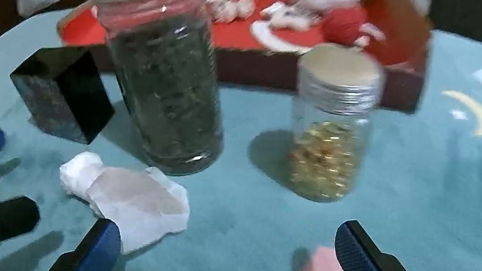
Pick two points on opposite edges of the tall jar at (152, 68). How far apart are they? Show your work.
True size ≈ 5.1 cm
Edges: (117, 76), (213, 55)
Size in the image = sqrt((213 - 117)^2 + (76 - 55)^2) = 98 px
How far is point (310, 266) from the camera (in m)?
0.14
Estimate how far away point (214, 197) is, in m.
0.17
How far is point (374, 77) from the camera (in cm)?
11.7
